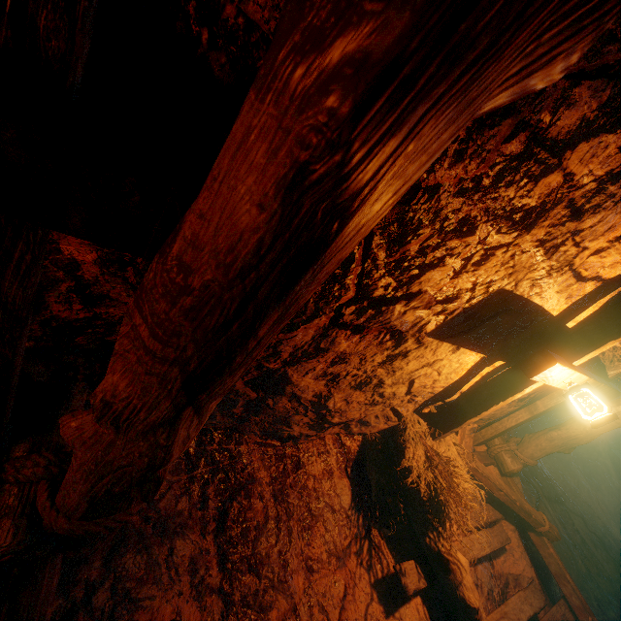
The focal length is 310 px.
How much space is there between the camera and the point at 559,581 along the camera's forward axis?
14.8ft

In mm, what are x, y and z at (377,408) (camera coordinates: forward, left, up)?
(3686, -800, -1169)

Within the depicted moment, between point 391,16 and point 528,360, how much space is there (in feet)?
11.0

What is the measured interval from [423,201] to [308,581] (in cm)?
349

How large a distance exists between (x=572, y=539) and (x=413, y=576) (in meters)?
5.69

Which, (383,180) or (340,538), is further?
(340,538)

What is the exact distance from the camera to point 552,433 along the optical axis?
4969mm

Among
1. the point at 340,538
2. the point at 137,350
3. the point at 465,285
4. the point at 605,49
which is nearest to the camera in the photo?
the point at 137,350

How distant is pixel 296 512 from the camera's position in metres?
3.25

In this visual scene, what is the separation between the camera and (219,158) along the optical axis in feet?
1.98

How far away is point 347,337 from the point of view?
221 cm

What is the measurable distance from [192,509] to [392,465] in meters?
2.31

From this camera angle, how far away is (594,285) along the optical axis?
291cm

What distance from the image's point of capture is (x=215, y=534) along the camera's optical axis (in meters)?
2.71

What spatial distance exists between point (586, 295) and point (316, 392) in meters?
2.79

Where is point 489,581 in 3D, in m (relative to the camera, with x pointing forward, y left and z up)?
(4.19, -2.41, -3.66)

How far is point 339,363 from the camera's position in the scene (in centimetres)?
256

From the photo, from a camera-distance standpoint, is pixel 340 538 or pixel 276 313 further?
pixel 340 538

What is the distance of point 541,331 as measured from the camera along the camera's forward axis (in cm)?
334

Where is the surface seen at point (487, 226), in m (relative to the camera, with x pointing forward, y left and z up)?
(1.70, -0.97, 0.46)

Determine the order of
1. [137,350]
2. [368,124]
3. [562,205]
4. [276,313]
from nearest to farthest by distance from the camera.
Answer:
[368,124], [276,313], [137,350], [562,205]

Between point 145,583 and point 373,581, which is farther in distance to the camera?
point 373,581

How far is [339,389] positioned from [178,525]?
178cm
